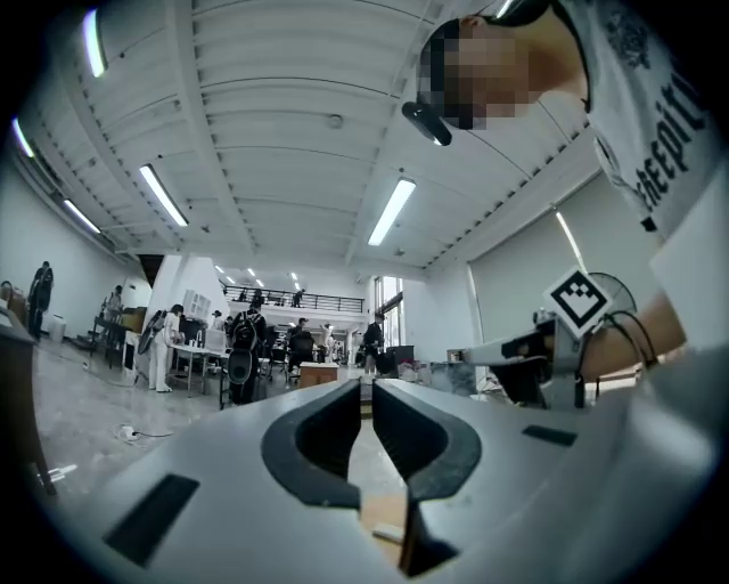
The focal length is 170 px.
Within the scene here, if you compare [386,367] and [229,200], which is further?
[386,367]

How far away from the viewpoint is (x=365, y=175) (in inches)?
69.91

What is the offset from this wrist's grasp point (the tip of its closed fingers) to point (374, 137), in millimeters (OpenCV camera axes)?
(54, -1598, 1232)

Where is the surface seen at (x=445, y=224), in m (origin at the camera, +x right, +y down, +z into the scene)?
(1.262, -1.132, 2.523)

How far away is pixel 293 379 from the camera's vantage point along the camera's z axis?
334.8 cm

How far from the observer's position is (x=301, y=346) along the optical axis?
377.6 cm

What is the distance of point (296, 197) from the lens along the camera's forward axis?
2059mm

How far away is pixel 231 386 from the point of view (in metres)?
1.965

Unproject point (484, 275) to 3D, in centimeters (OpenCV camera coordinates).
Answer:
(208.1, -33.2, 270.7)

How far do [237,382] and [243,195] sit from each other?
2.515 meters

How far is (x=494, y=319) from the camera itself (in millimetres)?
2434

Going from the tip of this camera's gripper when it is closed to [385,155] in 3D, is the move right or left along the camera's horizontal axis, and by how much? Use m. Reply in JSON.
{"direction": "right", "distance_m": 0.163}

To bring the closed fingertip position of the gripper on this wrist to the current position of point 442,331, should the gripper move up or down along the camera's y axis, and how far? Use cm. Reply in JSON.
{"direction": "down", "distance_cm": 71.8}

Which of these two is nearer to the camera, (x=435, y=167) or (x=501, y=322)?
(x=435, y=167)

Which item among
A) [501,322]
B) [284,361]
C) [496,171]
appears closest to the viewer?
[496,171]

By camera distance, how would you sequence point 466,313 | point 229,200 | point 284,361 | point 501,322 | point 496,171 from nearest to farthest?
1. point 496,171
2. point 229,200
3. point 501,322
4. point 466,313
5. point 284,361

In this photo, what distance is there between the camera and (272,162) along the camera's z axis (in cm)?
152.2

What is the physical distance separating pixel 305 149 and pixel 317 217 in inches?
41.76

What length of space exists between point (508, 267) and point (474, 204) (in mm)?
1122

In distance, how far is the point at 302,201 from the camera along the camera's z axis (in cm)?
212.2

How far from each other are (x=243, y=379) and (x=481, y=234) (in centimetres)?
407.8

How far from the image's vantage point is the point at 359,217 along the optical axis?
7.562 ft

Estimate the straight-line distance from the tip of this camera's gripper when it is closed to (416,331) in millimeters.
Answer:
4428

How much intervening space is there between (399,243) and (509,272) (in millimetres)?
1945

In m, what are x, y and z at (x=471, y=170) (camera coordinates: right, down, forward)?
(1.214, -1.458, 1.582)

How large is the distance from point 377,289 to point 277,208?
500.3 centimetres

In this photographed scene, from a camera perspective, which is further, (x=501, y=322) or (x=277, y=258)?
(x=277, y=258)
